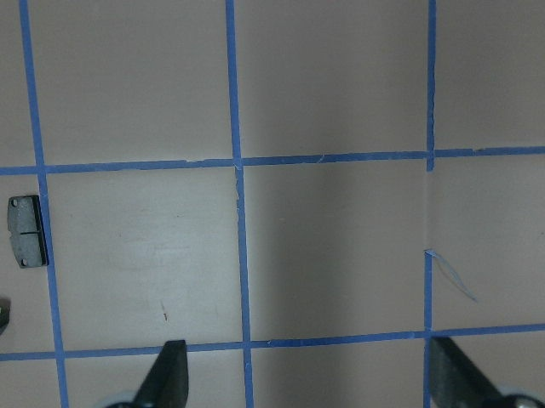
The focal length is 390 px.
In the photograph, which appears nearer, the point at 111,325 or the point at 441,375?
the point at 441,375

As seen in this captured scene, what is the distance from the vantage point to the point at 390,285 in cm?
51.5

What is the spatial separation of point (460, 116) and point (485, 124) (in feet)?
0.115

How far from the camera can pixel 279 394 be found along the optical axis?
1.724 ft

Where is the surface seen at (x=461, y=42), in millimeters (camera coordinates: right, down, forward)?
(229, -200, 483)

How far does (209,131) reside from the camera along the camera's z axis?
481 millimetres

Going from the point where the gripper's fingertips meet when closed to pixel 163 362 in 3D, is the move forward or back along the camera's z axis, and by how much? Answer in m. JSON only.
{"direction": "back", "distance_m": 0.034}

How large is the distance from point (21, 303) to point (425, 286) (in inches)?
20.33

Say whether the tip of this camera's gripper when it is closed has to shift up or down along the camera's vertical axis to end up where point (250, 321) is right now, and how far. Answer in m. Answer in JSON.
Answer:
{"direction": "down", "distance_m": 0.093}

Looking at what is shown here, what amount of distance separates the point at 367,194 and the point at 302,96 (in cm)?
14.6

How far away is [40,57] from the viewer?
1.517 feet

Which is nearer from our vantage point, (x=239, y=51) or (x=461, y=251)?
(x=239, y=51)

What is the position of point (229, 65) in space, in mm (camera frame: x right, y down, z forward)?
(-54, -168, 473)

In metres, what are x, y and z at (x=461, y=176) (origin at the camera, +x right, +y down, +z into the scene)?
(0.238, -0.037, 0.502)

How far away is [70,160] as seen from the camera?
0.478 metres

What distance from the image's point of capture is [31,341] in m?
0.502

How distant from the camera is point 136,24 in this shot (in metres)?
0.463

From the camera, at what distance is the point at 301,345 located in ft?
1.698

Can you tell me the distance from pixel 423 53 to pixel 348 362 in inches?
16.01

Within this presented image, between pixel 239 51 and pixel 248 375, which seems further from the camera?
pixel 248 375

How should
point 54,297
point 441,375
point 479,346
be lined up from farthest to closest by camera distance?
point 479,346 → point 54,297 → point 441,375

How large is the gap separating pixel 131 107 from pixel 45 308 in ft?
0.907

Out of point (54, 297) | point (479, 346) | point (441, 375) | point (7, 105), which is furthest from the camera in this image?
point (479, 346)

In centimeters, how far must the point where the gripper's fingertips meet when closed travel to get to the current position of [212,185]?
35.1

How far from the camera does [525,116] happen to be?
0.497 m

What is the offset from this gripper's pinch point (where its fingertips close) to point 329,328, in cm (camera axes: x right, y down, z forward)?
(5.9, 10.4, 35.8)

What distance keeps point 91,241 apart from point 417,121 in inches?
17.02
